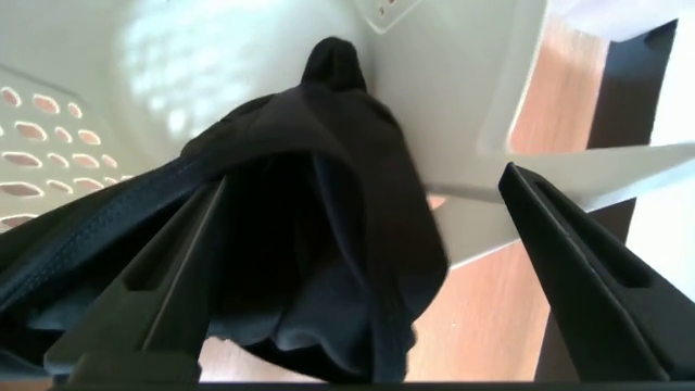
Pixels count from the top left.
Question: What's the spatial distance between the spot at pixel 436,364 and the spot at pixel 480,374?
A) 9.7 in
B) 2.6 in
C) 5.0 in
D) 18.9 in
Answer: B)

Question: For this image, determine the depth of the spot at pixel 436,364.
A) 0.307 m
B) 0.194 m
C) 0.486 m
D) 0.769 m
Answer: C)

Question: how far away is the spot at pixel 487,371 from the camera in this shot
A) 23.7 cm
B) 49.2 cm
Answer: B)

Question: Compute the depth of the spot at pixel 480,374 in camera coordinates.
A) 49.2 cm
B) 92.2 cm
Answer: A)

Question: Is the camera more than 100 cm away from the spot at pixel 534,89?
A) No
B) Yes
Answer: A)

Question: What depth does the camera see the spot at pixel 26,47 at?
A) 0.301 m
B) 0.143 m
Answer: A)

